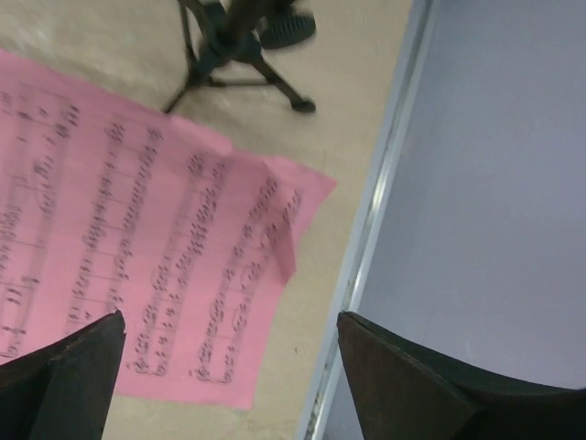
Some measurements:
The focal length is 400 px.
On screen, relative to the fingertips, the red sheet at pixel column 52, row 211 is higher.
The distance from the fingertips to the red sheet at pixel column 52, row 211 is 17 cm.
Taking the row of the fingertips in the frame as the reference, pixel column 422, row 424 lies below it.
